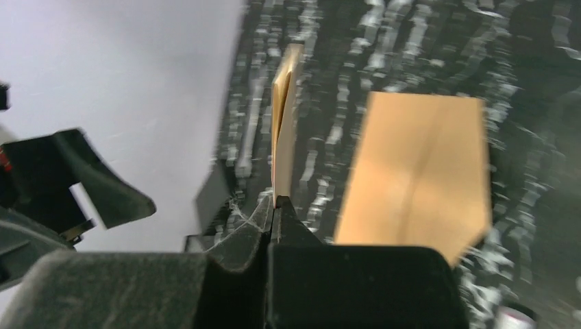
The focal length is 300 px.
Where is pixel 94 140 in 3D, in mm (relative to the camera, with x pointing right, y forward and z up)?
(-411, 614, 56)

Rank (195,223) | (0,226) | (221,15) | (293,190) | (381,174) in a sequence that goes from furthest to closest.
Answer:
(195,223)
(221,15)
(293,190)
(381,174)
(0,226)

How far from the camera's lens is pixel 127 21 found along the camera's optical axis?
1.951 ft

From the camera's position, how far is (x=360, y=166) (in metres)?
0.377

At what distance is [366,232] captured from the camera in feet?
1.187

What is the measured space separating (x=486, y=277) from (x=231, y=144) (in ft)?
1.714

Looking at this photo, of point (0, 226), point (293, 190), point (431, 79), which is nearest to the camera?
point (0, 226)

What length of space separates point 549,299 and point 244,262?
27.6cm

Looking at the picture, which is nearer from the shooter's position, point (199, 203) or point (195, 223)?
point (199, 203)

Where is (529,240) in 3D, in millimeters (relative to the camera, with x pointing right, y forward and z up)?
(195, 240, -60)

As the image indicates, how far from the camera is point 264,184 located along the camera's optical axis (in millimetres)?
542

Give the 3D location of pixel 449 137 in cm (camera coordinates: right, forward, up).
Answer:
(15.8, 29.6, 3.0)

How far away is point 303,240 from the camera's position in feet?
0.289

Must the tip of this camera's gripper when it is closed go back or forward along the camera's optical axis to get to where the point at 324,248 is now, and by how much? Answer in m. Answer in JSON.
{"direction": "back", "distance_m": 0.115}

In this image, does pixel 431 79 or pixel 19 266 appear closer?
pixel 19 266

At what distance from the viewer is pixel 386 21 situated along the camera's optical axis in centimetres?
37.0

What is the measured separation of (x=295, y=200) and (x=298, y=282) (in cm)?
44.2

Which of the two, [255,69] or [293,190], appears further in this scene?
[255,69]

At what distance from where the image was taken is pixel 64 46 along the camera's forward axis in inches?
21.56

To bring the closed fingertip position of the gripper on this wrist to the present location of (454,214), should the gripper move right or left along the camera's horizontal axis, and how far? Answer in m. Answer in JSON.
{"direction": "right", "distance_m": 0.166}

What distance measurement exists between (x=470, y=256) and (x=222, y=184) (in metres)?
0.467

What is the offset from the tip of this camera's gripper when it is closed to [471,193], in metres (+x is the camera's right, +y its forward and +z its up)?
(0.177, 0.127, -0.007)

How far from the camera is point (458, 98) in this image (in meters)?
0.292

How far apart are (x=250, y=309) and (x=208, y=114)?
0.735 meters

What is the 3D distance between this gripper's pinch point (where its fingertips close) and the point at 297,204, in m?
0.321

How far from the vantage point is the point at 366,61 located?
38.9 centimetres

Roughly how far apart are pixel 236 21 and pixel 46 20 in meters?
0.364
